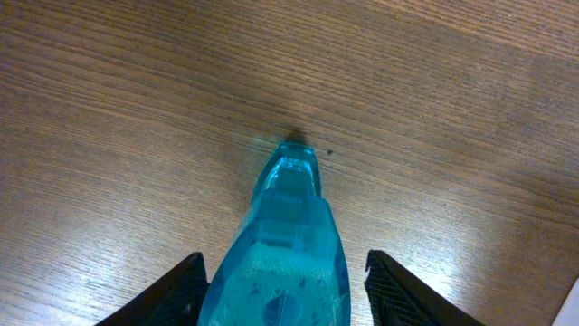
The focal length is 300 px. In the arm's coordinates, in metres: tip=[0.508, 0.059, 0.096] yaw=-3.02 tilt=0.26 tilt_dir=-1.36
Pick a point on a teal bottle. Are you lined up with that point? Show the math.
Teal bottle: pixel (280, 285)
Where the gripper would land: (292, 184)
Gap right in the picture ≈ 0.000 m
Gap up in the picture ≈ 0.013 m (measured parallel to the ground, though from here the point appears below the landing spot)
Picture right, in the arm's axes = (cos(yaw), sin(yaw)) = (cos(-3.02), sin(-3.02)) = (-0.993, -0.121)
Picture up, in the arm's axes = (-sin(yaw), cos(yaw)) = (0.121, -0.993)
Move = gap right × picture right + gap up × picture up = 0.000 × (-0.993, -0.121) + 0.013 × (0.121, -0.993) = (0.002, -0.013) m
Goal = tip + move = (0.508, 0.059) + (0.002, -0.013) = (0.510, 0.046) m
Distance to move = √(0.002² + (-0.013)²) = 0.013 m
Lined up (within 0.02 m)? 0.013 < 0.02, so yes
